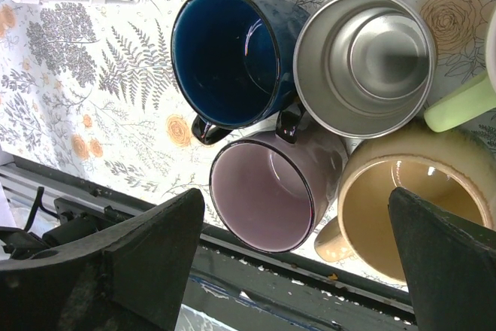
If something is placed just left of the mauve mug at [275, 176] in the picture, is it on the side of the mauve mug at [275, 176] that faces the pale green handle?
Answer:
no
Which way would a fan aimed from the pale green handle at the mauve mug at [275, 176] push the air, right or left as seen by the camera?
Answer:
left
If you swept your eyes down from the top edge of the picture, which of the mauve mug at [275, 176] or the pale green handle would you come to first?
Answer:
the pale green handle
